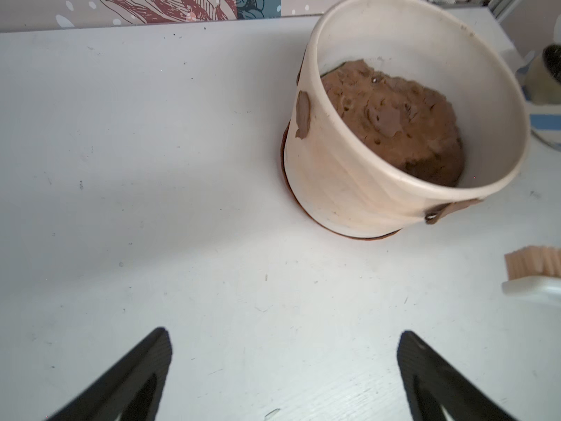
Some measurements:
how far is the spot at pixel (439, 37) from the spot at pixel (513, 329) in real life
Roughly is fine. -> approx 37 cm
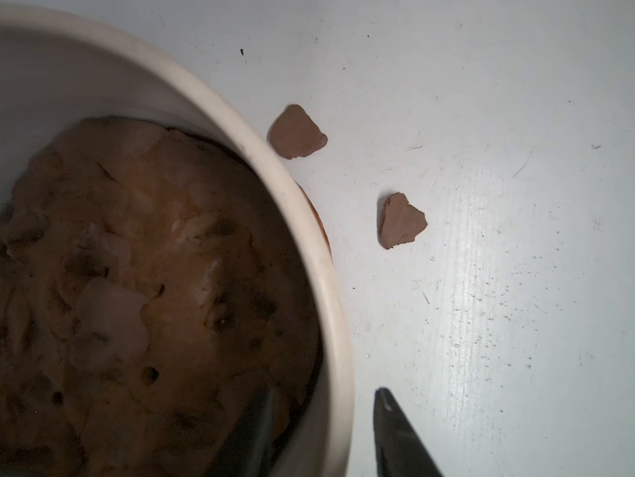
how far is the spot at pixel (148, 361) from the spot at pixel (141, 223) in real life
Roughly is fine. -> approx 6 cm
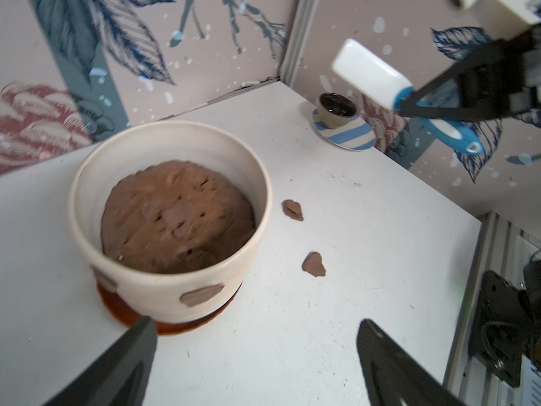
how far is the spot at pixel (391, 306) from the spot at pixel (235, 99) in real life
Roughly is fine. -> approx 61 cm
